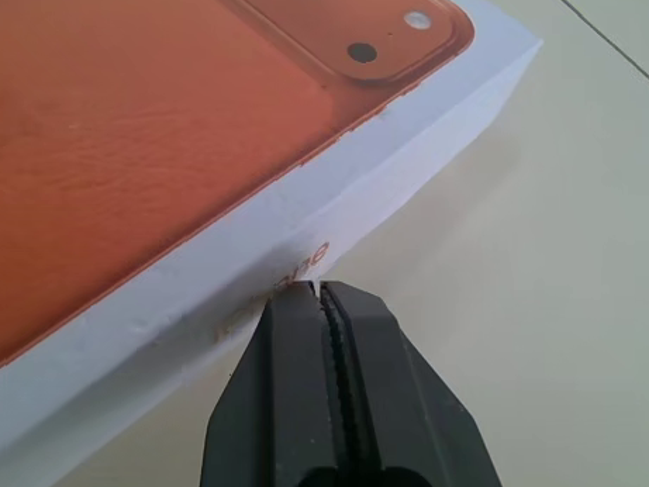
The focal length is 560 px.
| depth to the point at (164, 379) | 93 mm |
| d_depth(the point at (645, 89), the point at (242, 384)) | 164 mm |
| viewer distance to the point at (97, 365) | 74 mm |
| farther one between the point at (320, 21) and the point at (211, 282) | the point at (320, 21) |
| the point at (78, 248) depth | 82 mm |
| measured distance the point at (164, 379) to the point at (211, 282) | 21 mm |
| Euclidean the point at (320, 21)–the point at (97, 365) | 89 mm |
